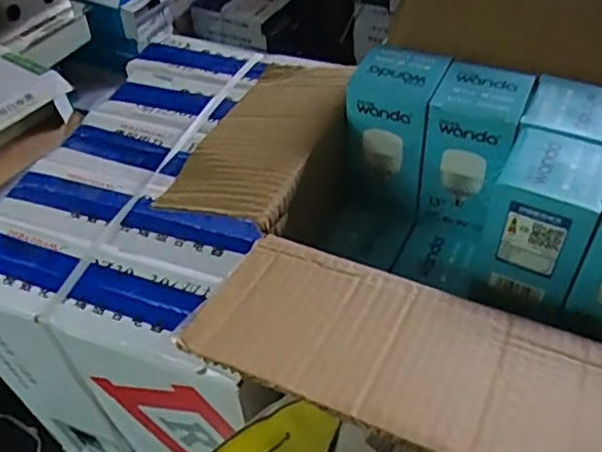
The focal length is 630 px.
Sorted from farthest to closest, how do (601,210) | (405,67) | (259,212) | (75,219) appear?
(75,219) > (405,67) > (259,212) > (601,210)

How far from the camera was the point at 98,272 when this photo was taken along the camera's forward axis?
61.4 centimetres

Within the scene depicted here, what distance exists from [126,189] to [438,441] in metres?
0.477

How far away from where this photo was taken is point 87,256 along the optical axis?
2.064ft

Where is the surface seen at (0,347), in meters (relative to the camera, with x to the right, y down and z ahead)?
(-0.329, 0.133, 0.689)

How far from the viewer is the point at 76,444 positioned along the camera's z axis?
0.939 metres

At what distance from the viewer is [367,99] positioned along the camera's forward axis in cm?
53.1

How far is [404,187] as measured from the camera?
57.7cm

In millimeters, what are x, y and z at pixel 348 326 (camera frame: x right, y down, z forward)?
(29, 62, 386)

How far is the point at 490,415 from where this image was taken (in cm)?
33.9

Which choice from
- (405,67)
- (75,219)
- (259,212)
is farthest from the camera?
(75,219)

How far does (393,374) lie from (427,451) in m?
0.047

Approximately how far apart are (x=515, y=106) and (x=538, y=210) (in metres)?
0.106

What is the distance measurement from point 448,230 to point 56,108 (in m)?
0.912

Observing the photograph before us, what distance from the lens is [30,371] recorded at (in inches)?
28.68

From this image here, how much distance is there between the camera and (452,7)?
0.575m

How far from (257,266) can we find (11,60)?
107.7cm

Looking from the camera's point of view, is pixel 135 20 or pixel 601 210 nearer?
pixel 601 210

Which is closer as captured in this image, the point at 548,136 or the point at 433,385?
the point at 433,385

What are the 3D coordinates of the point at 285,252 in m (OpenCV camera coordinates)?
(-0.011, 0.019, 0.441)

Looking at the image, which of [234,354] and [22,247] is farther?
[22,247]

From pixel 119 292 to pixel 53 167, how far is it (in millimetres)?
218

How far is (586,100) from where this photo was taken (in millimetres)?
498
